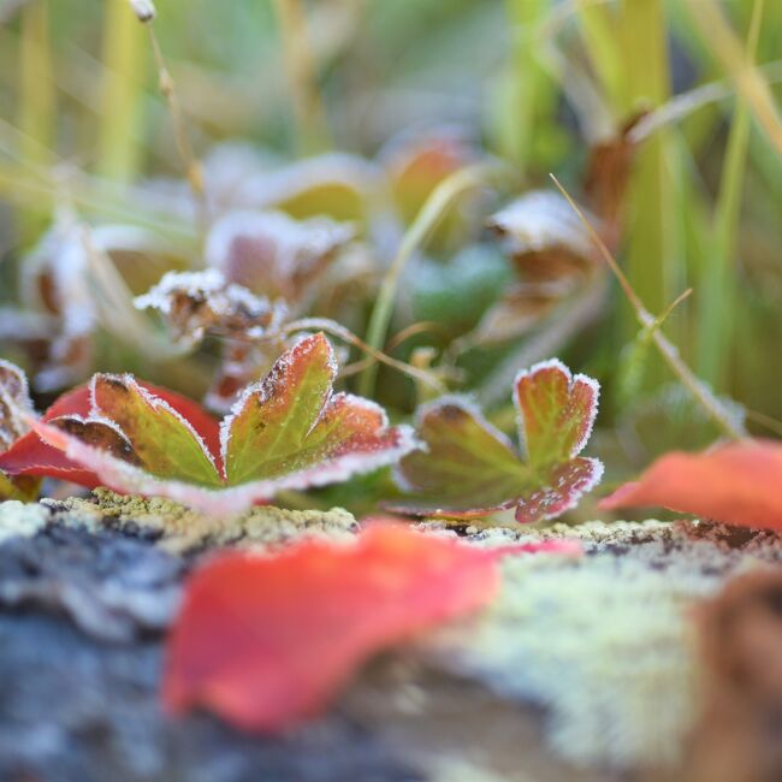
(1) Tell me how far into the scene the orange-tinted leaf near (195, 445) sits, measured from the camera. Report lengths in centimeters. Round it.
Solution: Estimated at 15 cm.
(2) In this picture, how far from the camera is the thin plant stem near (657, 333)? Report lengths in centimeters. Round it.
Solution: 17 cm from the camera.
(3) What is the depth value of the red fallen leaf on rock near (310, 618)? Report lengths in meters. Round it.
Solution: The depth is 0.12 m.
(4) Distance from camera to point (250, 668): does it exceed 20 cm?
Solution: no
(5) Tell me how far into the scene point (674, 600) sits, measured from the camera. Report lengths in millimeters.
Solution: Its depth is about 132 mm.
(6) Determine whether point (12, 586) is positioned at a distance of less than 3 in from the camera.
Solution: no
